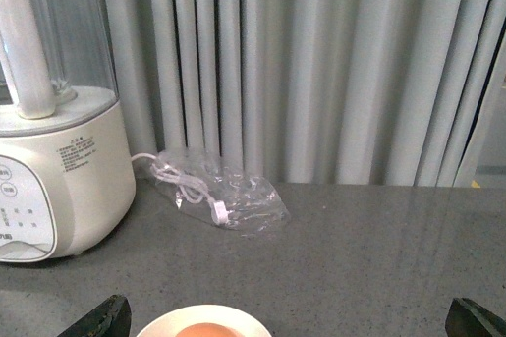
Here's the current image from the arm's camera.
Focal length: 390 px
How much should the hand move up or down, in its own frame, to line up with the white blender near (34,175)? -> 8.6 cm down
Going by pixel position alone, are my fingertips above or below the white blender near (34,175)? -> below
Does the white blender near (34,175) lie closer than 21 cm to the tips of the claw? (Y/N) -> N
